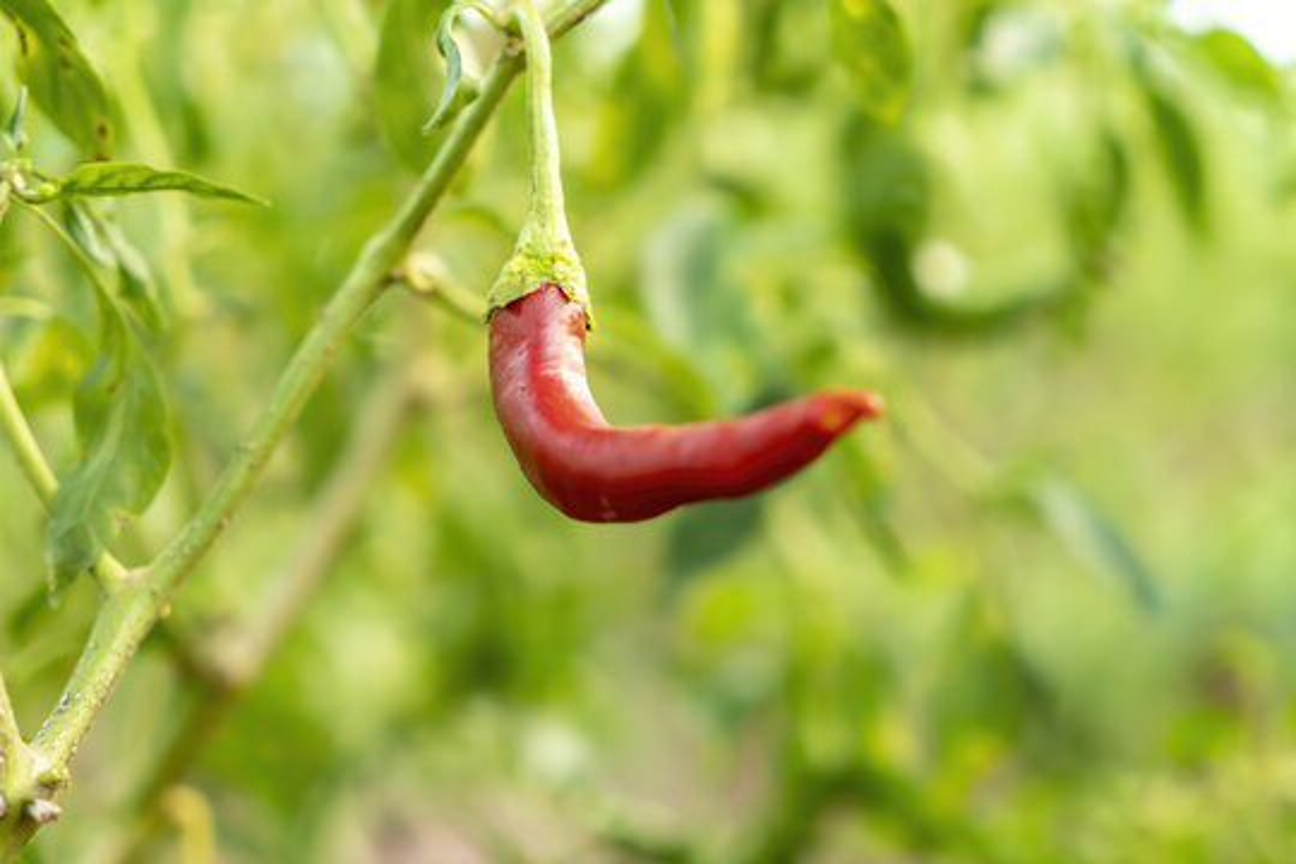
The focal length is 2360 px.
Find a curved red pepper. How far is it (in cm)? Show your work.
Pixel: (634, 452)
Opposite edges: (490, 385), (802, 466)
Span in the image = √((802 − 490)² + (466 − 385)²) = 322 px
Real span ≈ 4.4 cm
Distance = focal length × real span / span in the image = 2360 × 4.4 / 322 = 32.2 cm
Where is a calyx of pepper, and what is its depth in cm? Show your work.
Pixel: (541, 274)
Opposite edges: (495, 282), (584, 272)
Span in the image = √((584 − 495)² + (282 − 272)²) = 90 px
Real span ≈ 1.3 cm
Distance = focal length × real span / span in the image = 2360 × 1.3 / 90 = 34.1 cm
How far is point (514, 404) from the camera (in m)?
0.33
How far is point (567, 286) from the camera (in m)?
0.33
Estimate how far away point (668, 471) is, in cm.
31.4
